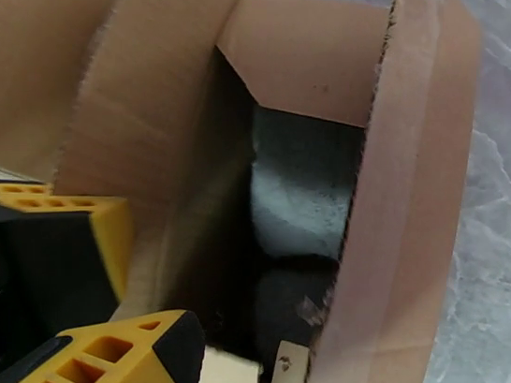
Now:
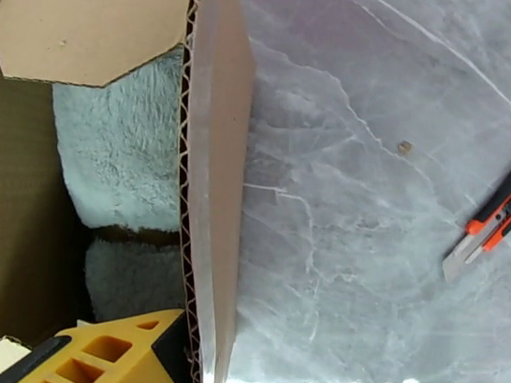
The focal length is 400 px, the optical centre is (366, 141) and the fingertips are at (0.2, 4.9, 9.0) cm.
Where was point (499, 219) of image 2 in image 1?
out of view
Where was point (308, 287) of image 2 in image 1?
[446, 333]
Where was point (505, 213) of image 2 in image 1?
out of view
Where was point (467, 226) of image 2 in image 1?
out of view
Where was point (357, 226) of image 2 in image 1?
[499, 280]
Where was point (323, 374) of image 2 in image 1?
out of view
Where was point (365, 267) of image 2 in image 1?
[499, 318]
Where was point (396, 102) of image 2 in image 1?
out of view
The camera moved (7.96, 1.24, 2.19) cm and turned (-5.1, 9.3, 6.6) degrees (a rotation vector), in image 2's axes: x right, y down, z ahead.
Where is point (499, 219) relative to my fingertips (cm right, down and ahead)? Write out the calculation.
Same point in image 1: out of view, so can't triangulate
Estimated depth ≈ 32.1 cm
Right of the camera ≈ 11.4 cm
Down from the camera ≈ 6.7 cm
Offset = (right, down, depth) − fingertips = (11.4, 6.7, 32.1) − (0.2, 4.9, 9.0) = (11.2, 1.8, 23.1) cm
Between the fingers? no
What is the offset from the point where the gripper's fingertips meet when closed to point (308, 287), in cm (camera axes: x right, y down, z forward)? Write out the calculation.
Same point in image 1: (446, 333)
Lens distortion: too large to triangulate
Estimated depth ≈ 30.0 cm
Right of the camera ≈ -4.6 cm
Down from the camera ≈ 11.6 cm
Offset = (right, down, depth) − fingertips = (-4.6, 11.6, 30.0) − (0.2, 4.9, 9.0) = (-4.8, 6.7, 21.0) cm
Between the fingers? no
